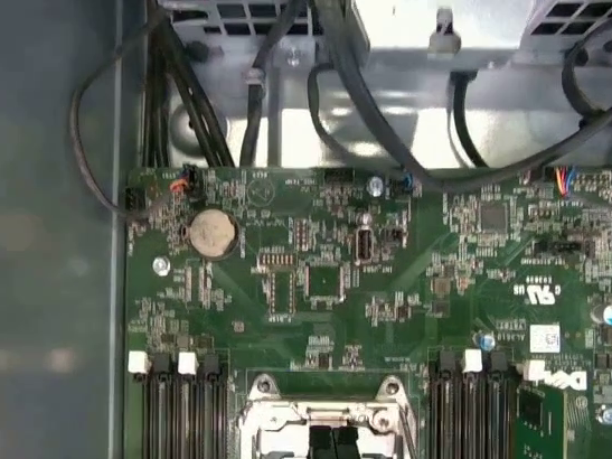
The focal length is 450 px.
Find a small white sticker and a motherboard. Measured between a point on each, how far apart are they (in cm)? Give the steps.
Small white sticker: pixel (543, 335), depth ≈ 19.2 cm
Motherboard: pixel (483, 329), depth ≈ 19.2 cm
Difference across the image ≈ 2.6 cm
Depth difference = 19.2 - 19.2 = 0.0 cm
Straight-line distance = √(difference across the image² + depth difference²) = √(2.6² + 0.0²) = 2.6 cm
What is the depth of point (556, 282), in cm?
19.2
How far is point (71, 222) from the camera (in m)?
0.159
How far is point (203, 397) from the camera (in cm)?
19.2
